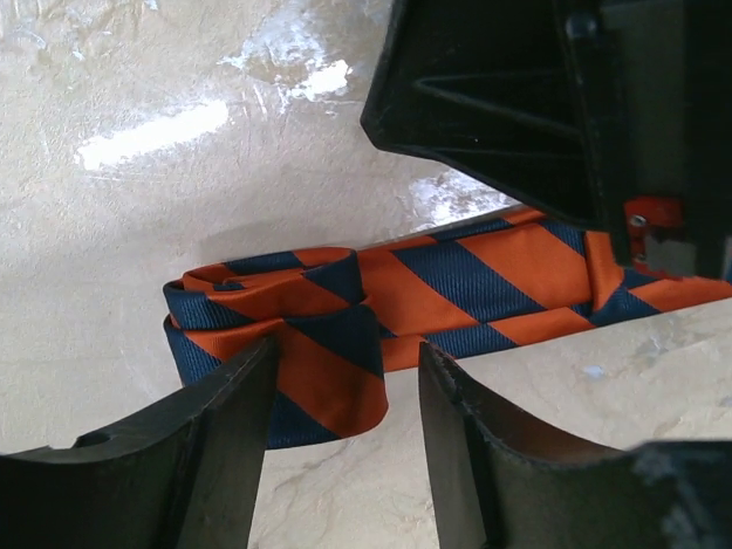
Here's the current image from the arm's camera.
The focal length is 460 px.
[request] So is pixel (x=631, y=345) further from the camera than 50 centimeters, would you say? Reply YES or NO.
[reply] NO
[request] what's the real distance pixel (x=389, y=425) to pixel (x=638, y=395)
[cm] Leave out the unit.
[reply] 11.3
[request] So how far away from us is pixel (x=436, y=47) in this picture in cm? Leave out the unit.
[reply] 9.5
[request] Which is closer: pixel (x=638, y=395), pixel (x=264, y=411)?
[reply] pixel (x=264, y=411)
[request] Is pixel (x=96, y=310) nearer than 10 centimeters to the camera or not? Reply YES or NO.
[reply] NO
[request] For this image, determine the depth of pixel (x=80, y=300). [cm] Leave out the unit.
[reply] 17.5
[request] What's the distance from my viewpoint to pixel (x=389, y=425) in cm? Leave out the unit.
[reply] 19.8
